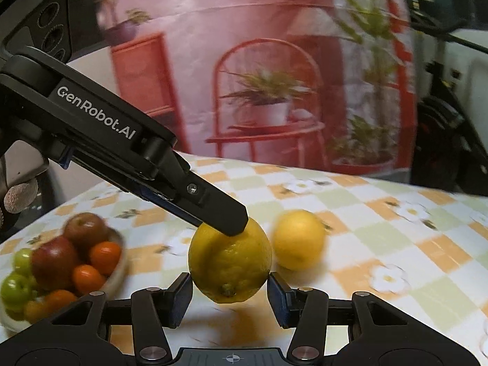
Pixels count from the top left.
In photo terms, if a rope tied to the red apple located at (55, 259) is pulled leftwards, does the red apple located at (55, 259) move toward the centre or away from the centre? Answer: away from the centre
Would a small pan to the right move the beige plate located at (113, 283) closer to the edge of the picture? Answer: yes
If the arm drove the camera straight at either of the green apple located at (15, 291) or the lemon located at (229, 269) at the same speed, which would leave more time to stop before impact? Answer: the green apple
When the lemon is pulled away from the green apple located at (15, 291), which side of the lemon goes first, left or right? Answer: right
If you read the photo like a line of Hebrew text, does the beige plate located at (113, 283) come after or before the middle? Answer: after
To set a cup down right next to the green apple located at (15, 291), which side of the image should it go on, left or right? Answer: left
